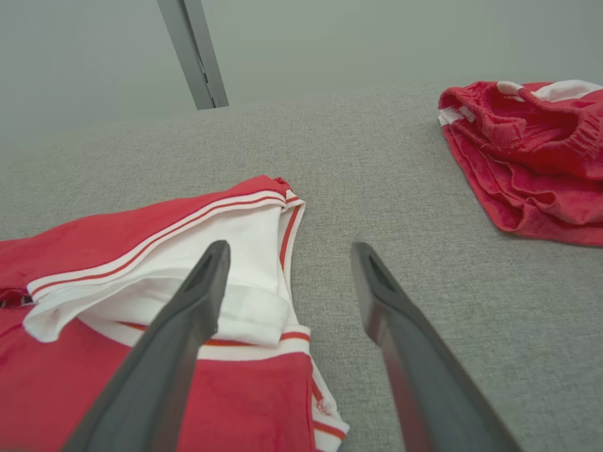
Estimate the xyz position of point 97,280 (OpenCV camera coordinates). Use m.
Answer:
(-0.120, 0.032, 0.174)

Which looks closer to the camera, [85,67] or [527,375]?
[527,375]

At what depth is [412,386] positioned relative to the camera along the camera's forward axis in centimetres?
6.6

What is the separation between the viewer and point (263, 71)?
64.1 cm

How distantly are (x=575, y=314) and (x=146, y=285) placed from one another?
224 mm

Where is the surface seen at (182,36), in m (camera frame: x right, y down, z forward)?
(-0.233, -0.372, 0.585)

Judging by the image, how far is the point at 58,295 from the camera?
0.493 ft

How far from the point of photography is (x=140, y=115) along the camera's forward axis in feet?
2.256

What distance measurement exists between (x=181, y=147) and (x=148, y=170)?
46mm

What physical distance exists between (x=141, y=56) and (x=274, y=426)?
0.713 meters

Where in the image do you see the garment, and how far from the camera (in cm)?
(97, 302), 15.1 cm

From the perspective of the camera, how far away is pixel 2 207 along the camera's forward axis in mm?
276

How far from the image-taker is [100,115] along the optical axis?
0.681 metres

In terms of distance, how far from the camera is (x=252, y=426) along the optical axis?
133mm

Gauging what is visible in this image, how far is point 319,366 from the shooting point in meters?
0.157

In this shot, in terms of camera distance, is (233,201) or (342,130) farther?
(342,130)

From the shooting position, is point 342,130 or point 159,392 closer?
point 159,392

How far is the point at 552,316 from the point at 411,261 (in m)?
0.073
